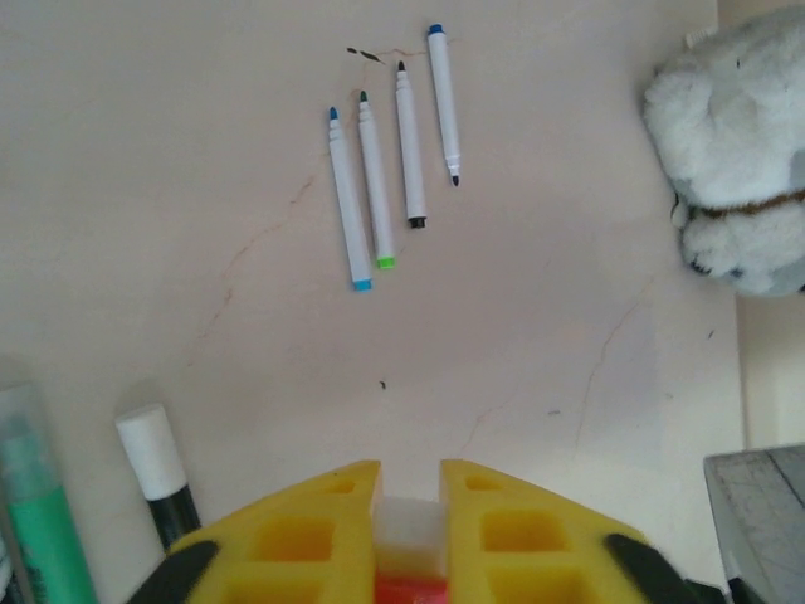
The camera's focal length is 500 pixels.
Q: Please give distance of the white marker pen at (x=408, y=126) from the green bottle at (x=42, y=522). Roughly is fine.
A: 22 centimeters
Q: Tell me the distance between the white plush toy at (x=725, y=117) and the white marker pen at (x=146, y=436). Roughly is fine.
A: 46 centimeters
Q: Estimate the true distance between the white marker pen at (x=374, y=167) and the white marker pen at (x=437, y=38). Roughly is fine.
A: 9 centimeters
